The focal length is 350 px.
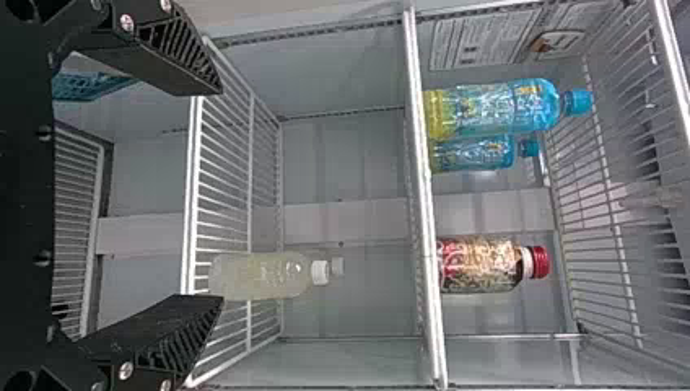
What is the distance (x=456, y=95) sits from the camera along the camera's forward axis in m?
0.426

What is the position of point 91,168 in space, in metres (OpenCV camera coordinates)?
(-0.615, -0.060, 0.834)

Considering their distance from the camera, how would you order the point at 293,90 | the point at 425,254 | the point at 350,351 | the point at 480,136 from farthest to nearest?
the point at 293,90
the point at 350,351
the point at 480,136
the point at 425,254

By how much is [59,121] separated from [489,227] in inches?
36.58

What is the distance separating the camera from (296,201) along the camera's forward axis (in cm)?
78.5

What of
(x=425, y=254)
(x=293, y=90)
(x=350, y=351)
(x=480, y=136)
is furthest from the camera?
(x=293, y=90)

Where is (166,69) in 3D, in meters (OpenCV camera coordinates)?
(-0.074, -0.050, 0.141)

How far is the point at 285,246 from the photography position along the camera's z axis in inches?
29.57

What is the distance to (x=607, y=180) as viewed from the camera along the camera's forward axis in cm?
52.0

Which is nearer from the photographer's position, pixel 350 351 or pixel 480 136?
pixel 480 136

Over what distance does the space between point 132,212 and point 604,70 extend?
1007 millimetres

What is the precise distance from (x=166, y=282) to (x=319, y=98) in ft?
1.768

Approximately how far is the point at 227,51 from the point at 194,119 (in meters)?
0.142

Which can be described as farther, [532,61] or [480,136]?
[532,61]

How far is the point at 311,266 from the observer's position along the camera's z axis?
1.503 feet

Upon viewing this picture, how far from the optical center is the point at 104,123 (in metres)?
0.774

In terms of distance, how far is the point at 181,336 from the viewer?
13.3cm

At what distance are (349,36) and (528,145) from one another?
336mm

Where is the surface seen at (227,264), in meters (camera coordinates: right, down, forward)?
(-0.163, 0.094, 0.467)

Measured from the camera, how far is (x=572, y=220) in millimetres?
661

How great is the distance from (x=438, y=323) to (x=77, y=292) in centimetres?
82.0

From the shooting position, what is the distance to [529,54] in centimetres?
57.1

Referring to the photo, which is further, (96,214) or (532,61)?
(96,214)
